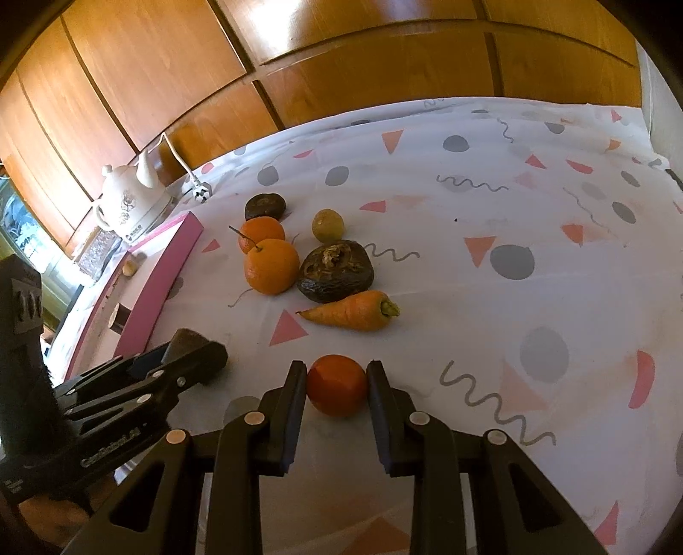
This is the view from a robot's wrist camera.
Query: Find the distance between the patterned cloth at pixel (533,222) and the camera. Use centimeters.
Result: 14.7 cm.
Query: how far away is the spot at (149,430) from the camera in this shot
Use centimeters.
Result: 7.4 cm.
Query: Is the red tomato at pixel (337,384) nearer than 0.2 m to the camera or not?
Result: Yes.
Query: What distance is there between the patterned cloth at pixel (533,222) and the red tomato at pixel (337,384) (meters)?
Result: 0.177 m.
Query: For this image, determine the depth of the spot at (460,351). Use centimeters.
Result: 11.9 cm.
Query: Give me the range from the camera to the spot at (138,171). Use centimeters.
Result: 36.9 cm.
